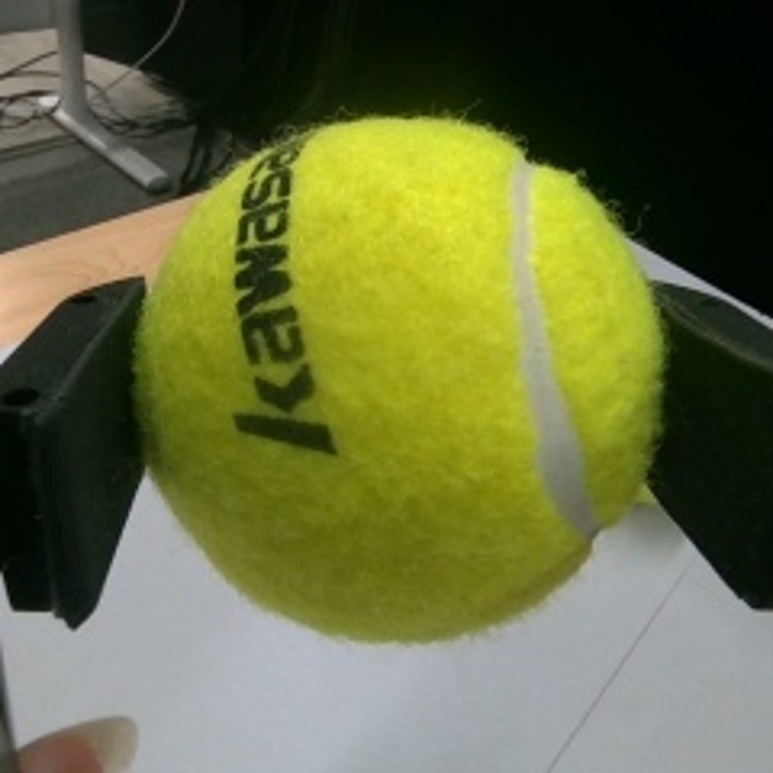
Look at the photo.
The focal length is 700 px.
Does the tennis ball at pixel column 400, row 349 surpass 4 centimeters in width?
yes
